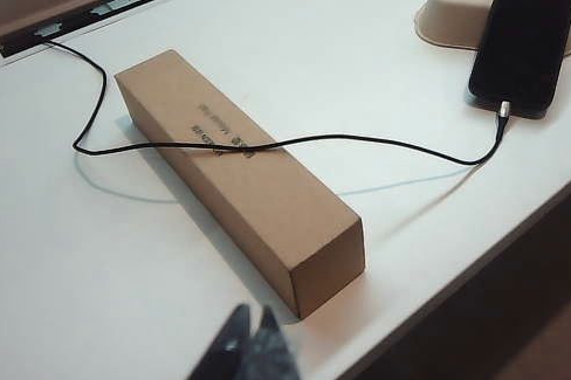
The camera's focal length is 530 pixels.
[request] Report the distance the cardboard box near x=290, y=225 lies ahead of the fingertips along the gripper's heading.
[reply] I'd say 226 millimeters.
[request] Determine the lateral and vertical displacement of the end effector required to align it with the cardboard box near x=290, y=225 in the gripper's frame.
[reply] You'd move 5 millimeters to the left and 173 millimeters down.
